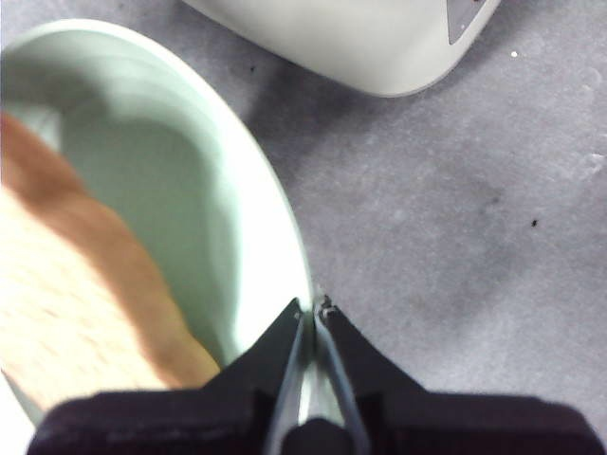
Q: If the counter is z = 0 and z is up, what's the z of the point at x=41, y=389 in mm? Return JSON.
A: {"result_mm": 133}
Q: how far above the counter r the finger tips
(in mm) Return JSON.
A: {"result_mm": 150}
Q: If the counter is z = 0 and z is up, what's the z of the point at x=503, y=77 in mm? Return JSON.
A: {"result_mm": 0}
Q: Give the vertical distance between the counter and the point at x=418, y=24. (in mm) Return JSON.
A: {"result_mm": 86}
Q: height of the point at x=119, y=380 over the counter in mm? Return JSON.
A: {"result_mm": 136}
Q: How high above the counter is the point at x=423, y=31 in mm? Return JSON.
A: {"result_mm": 78}
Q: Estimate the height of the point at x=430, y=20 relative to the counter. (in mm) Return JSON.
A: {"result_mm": 84}
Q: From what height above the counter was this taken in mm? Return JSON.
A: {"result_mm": 270}
